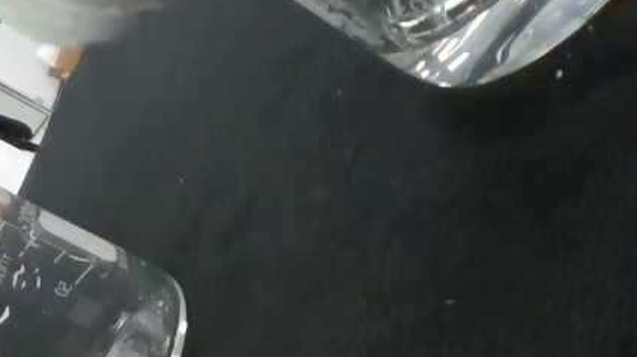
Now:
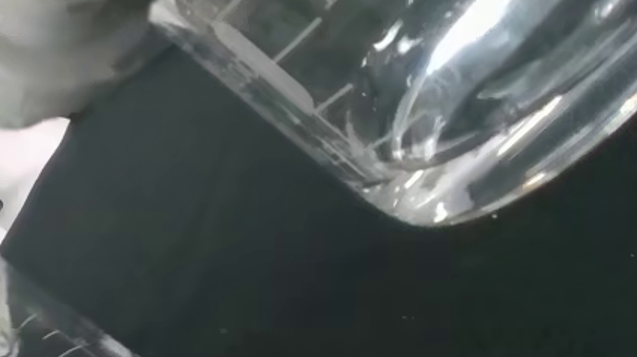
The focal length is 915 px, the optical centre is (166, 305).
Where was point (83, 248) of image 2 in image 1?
[83, 153]
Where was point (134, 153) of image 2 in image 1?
[130, 44]
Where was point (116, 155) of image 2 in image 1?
[117, 53]
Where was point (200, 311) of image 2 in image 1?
[163, 175]
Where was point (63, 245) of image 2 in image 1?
[70, 157]
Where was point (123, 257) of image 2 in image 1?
[111, 148]
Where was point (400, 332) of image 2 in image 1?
[331, 121]
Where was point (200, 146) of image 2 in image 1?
[181, 10]
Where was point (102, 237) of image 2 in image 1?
[98, 136]
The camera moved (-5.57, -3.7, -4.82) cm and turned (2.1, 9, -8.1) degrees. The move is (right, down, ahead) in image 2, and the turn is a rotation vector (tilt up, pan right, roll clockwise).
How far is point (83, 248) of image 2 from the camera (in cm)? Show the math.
Same point in image 1: (83, 153)
Lens distortion: small
With the camera's turn undone = (83, 153) rotated by (-2.1, -9, 8.1) degrees = (-43, 163)
Shift in x = -43 − 83 = -126 px
Pixels from centre = -43 − 166 = -209 px
Depth = (focal length × move right − pixels from centre × move ahead) / shift = (915 × (-5.57) − (-209) × (-4.82)) / (-126) = (-5096.55 − 1007.38) / (-126) = -6103.93 / (-126) = 48.4 cm
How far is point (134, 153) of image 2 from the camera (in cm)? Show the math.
Same point in image 1: (130, 44)
Lens distortion: small
With the camera's turn undone = (130, 44) rotated by (-2.1, -9, 8.1) degrees = (21, 63)
Shift in x = 21 − 134 = -113 px
Pixels from centre = 21 − 166 = -145 px
Depth = (focal length × move right − pixels from centre × move ahead) / shift = (915 × (-5.57) − (-145) × (-4.82)) / (-113) = (-5096.55 − 698.9) / (-113) = -5795.45 / (-113) = 51.3 cm
